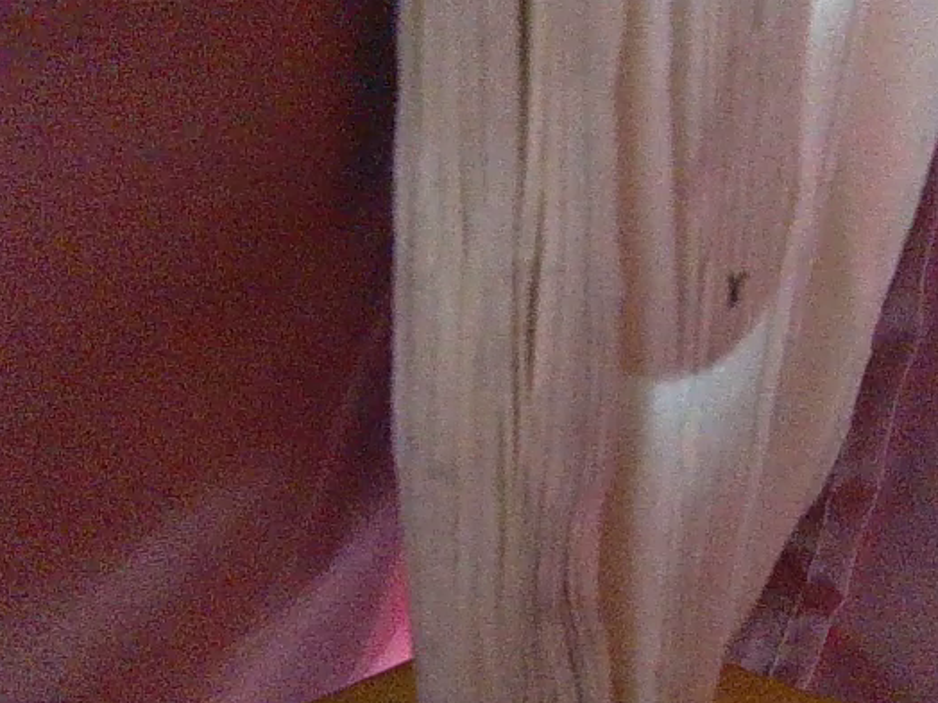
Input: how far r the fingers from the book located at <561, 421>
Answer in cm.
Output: 5.1
